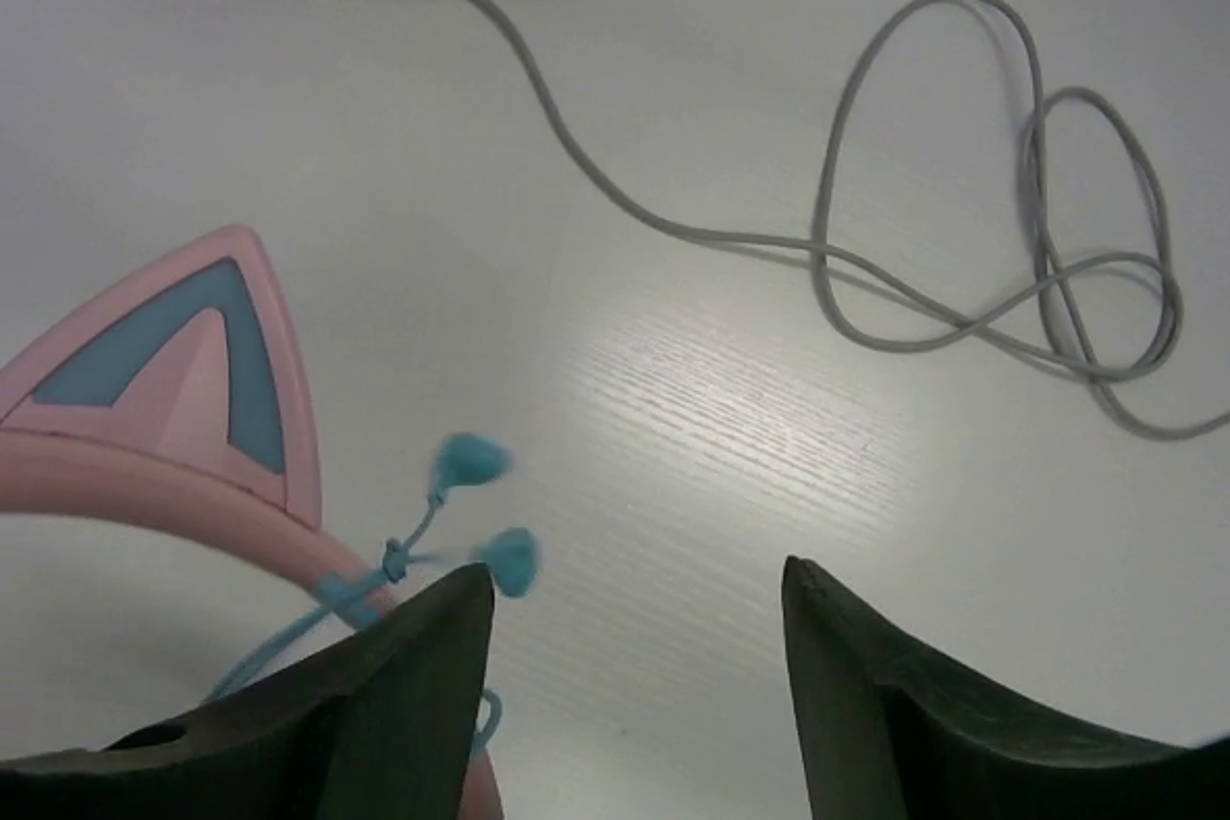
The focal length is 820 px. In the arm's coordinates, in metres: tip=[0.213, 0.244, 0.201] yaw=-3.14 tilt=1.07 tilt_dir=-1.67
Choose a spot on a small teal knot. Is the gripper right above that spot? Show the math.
Small teal knot: pixel (395, 547)
Spot straight below the gripper: (571, 606)
Offset right in the picture ≈ -0.066 m
Offset up in the picture ≈ 0.022 m
Picture right, in the arm's axes = (cos(yaw), sin(yaw)) = (cos(-3.14), sin(-3.14)) = (-1.000, -0.002)
Picture up, in the arm's axes = (-sin(yaw), cos(yaw)) = (0.002, -1.000)
Move = offset right · picture right + offset up · picture up = -0.066 · (-1.000, -0.002) + 0.022 · (0.002, -1.000) = (0.066, -0.022) m
New position = tip + move = (0.213, 0.244) + (0.066, -0.022) = (0.279, 0.222) m
Distance to move = √(0.066² + (-0.022)²) = 0.070 m
Lined up (within 0.02 m)? 0.070 ≥ 0.02, so no
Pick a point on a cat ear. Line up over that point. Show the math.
Cat ear: pixel (177, 366)
Spot straight below the gripper: (571, 606)
Offset right in the picture ≈ -0.077 m
Offset up in the picture ≈ 0.034 m
Picture right, in the arm's axes = (cos(yaw), sin(yaw)) = (cos(-3.14), sin(-3.14)) = (-1.000, -0.002)
Picture up, in the arm's axes = (-sin(yaw), cos(yaw)) = (0.002, -1.000)
Move = offset right · picture right + offset up · picture up = -0.077 · (-1.000, -0.002) + 0.034 · (0.002, -1.000) = (0.077, -0.034) m
New position = tip + move = (0.213, 0.244) + (0.077, -0.034) = (0.290, 0.210) m
Distance to move = √(0.077² + (-0.034)²) = 0.084 m
Lined up to begin with (within 0.02 m)? 0.084 ≥ 0.02, so no
